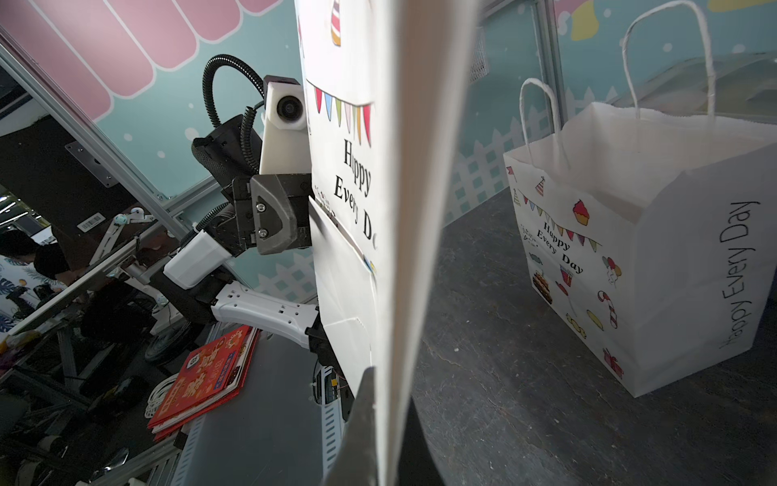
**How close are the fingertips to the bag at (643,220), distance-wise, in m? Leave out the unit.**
0.255

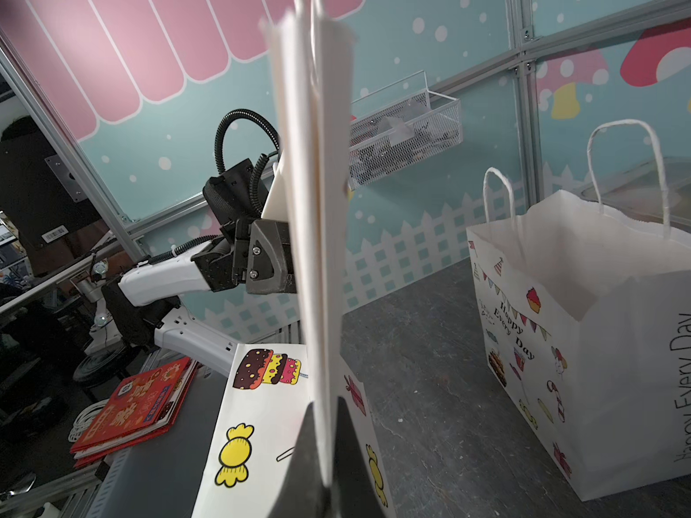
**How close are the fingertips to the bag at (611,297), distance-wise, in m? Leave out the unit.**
0.296

